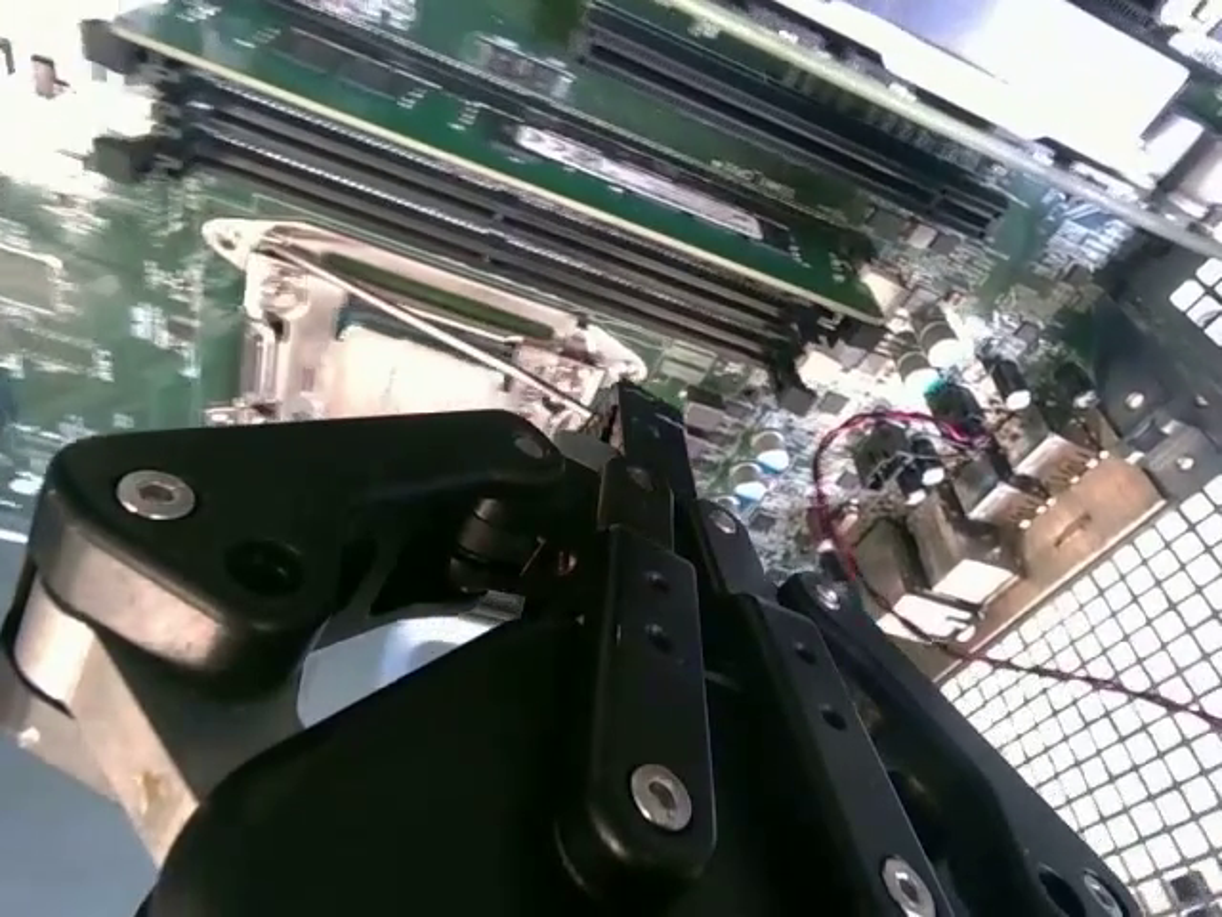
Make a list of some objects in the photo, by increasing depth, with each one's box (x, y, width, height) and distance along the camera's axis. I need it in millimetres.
1. green RAM module: [113, 0, 769, 323]; 120 mm
2. black memory slot: [265, 0, 545, 224]; 130 mm
3. black memory slot: [584, 2, 422, 235]; 135 mm
4. black memory slot: [193, 134, 584, 231]; 153 mm
5. perforated metal panel: [945, 478, 277, 439]; 156 mm
6. black memory slot: [208, 88, 586, 252]; 165 mm
7. cylindrical capacitor: [913, 306, 55, 63]; 171 mm
8. cylindrical capacitor: [895, 332, 44, 65]; 177 mm
9. green motherboard: [0, 0, 1132, 569]; 179 mm
10. cylindrical capacitor: [985, 359, 48, 52]; 181 mm
11. cylindrical capacitor: [1052, 361, 46, 48]; 182 mm
12. cylindrical capacitor: [926, 382, 61, 54]; 189 mm
13. cylindrical capacitor: [750, 430, 40, 44]; 194 mm
14. cylindrical capacitor: [911, 436, 34, 51]; 195 mm
15. cylindrical capacitor: [895, 464, 33, 42]; 199 mm
16. cylindrical capacitor: [729, 462, 39, 42]; 202 mm
17. cylindrical capacitor: [815, 539, 35, 44]; 233 mm

